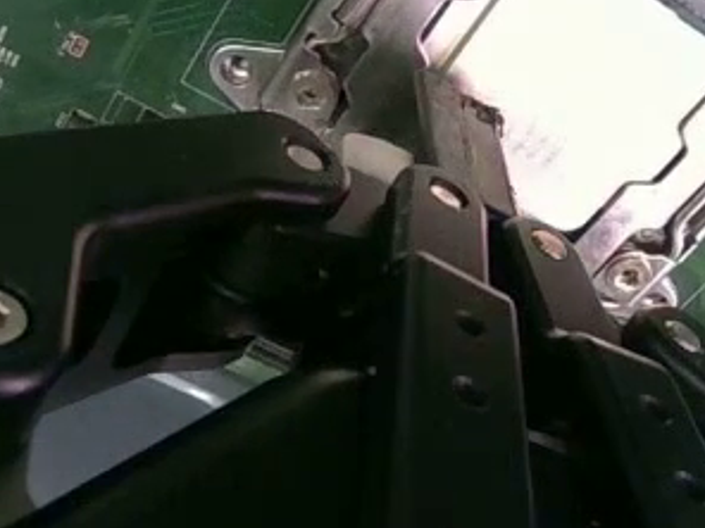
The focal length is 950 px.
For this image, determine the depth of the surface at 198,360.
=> 111 mm.
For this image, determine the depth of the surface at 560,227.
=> 173 mm.
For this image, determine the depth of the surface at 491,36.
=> 150 mm.
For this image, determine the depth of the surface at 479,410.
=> 83 mm.
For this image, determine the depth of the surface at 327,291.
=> 113 mm.
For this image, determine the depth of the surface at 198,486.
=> 72 mm.
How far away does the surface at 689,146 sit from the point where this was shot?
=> The surface at 689,146 sits about 163 mm away.
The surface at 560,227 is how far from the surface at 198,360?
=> Looks like 85 mm.
